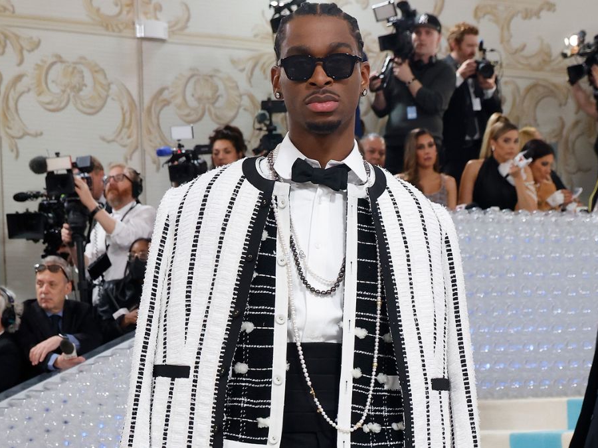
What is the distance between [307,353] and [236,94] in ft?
20.0

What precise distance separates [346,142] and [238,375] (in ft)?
1.56

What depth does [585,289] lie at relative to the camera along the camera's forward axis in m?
4.90

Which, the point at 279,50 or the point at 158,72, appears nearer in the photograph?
the point at 279,50

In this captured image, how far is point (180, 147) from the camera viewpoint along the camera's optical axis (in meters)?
6.17

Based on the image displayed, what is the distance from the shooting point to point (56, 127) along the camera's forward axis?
23.8 feet

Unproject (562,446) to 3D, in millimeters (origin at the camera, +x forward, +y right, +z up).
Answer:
(4178, 1064, -899)

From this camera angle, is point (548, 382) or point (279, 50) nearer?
point (279, 50)

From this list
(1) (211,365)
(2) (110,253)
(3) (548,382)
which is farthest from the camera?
(2) (110,253)

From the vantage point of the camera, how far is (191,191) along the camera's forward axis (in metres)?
1.92

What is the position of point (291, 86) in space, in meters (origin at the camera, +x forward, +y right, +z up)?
(1.86, -0.01, 0.25)

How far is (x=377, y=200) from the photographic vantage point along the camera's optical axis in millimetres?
1932

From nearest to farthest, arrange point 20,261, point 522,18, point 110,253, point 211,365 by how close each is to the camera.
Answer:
point 211,365 → point 110,253 → point 20,261 → point 522,18

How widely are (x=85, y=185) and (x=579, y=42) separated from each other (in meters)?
4.10

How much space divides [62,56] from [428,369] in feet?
19.6

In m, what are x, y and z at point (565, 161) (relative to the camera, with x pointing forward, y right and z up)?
(8.81, 2.27, 0.53)

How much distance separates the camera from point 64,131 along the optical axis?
7.30 m

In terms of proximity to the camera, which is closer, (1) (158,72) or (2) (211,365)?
(2) (211,365)

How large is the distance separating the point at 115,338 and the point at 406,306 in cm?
331

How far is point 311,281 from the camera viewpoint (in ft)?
6.06

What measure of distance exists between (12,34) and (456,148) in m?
3.14

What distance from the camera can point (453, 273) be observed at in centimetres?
198

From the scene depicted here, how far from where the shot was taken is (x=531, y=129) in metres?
6.60
